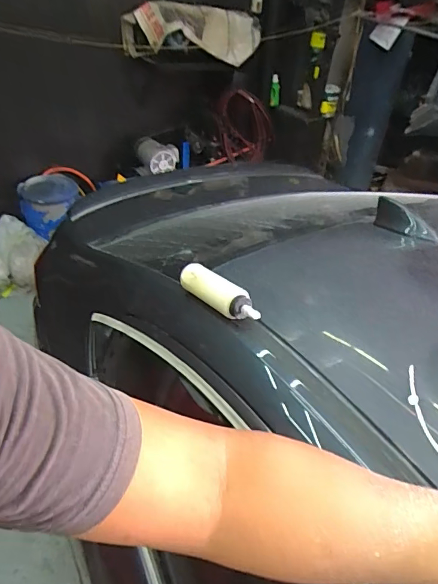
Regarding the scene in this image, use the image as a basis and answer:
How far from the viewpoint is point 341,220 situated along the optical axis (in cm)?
120.4

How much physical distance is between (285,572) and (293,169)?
2.111m

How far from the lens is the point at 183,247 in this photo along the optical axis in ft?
3.769

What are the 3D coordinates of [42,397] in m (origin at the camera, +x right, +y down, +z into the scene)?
(-0.104, 0.062, 0.265)

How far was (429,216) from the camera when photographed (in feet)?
4.046

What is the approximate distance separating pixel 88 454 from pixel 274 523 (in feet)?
0.487

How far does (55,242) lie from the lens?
2089 mm

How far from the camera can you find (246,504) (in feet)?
1.078

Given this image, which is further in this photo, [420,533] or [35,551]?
[35,551]

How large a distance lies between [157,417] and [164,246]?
3.095 ft

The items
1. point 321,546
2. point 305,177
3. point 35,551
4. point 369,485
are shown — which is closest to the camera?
point 321,546

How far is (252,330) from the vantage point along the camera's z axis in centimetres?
75.2

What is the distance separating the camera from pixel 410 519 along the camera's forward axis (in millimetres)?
340

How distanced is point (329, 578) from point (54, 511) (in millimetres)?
208

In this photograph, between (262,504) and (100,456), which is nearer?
(100,456)

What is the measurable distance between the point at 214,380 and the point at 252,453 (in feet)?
1.310

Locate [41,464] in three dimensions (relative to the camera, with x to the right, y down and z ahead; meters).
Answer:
(-0.101, 0.098, 0.255)

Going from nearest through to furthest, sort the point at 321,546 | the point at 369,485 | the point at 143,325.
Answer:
the point at 321,546 → the point at 369,485 → the point at 143,325

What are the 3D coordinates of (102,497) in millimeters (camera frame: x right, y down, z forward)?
(-72, 126, 274)

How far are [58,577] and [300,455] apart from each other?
1.894 metres

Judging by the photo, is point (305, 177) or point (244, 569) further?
point (305, 177)

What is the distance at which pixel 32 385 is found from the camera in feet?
0.865

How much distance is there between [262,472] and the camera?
1.132ft
